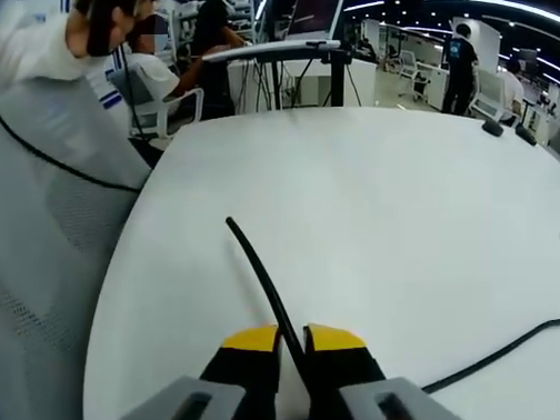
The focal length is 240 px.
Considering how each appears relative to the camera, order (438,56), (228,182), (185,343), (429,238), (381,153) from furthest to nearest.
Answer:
(438,56)
(381,153)
(228,182)
(429,238)
(185,343)

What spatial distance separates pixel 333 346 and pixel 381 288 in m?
0.081

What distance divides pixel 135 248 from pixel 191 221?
2.56 inches

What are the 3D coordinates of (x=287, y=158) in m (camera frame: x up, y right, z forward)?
(0.067, 0.009, 0.298)

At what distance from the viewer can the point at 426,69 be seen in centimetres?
304.5

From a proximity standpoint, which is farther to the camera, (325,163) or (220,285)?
(325,163)

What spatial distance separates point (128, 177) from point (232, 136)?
0.182 m

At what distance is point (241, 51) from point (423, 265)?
0.428 metres

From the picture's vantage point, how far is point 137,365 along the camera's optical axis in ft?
0.367

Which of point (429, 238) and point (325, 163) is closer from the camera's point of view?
point (429, 238)

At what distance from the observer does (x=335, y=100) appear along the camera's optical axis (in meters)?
0.592

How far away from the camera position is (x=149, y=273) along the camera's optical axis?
0.172 m

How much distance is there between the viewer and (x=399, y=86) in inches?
149.00

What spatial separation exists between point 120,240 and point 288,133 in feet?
0.934

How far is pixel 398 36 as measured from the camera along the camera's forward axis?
4.075 metres

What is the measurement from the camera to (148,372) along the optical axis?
109mm

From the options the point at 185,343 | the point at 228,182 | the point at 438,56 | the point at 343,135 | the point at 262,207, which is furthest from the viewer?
the point at 438,56

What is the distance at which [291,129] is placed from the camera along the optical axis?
377 mm

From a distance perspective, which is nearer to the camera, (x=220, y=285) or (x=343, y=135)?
(x=220, y=285)

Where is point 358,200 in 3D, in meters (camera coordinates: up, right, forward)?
(0.010, 0.078, 0.225)

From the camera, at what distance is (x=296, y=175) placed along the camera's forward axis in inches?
10.53

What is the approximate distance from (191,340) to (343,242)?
13.8 cm

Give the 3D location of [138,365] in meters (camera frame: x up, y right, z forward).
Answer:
(-0.103, -0.100, 0.112)
